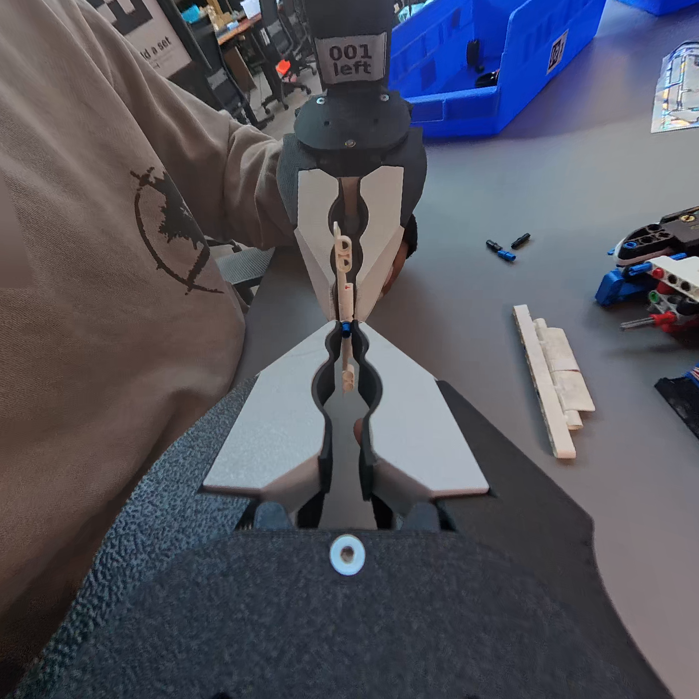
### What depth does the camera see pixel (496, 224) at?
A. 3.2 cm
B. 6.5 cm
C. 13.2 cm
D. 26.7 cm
D.

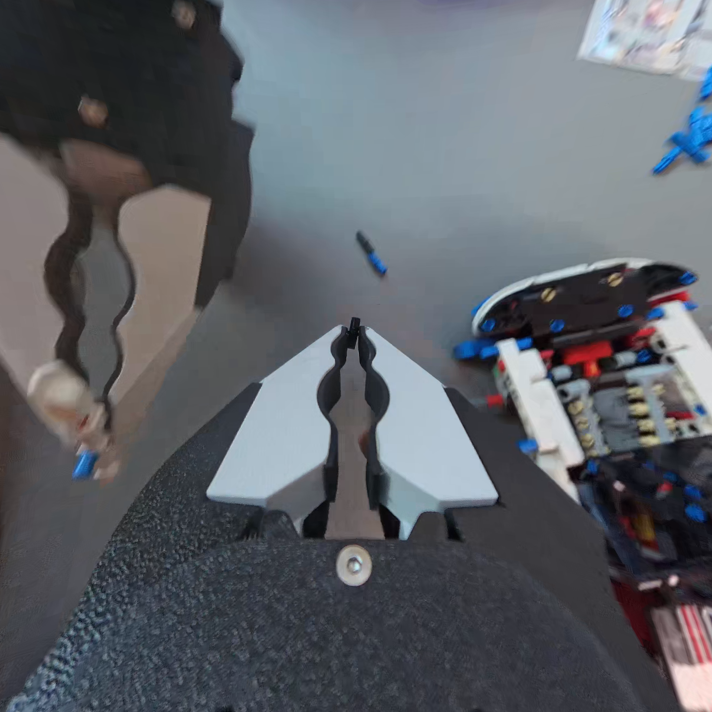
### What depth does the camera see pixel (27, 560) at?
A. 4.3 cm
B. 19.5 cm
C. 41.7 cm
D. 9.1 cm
B.

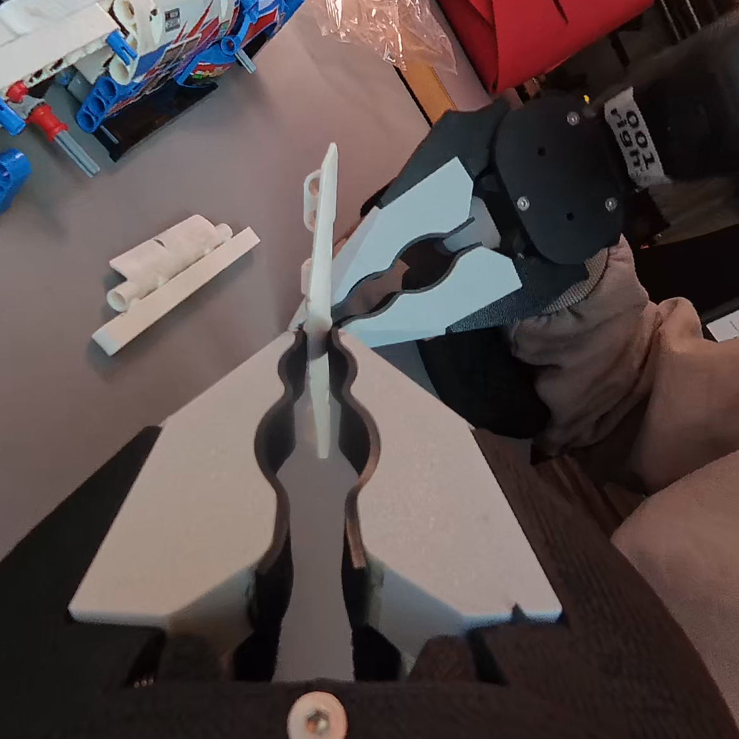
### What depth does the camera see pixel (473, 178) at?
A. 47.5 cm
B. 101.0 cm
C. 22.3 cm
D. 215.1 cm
C.

